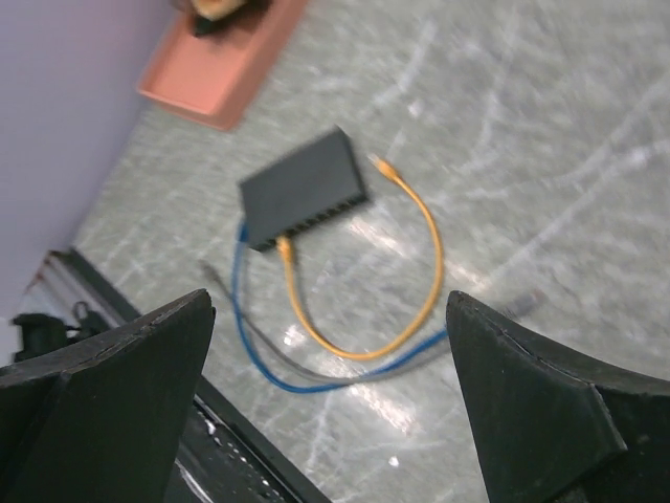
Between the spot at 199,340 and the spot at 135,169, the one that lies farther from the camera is the spot at 135,169.
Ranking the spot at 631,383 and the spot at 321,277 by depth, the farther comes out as the spot at 321,277.
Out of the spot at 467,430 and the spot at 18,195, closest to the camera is the spot at 467,430.
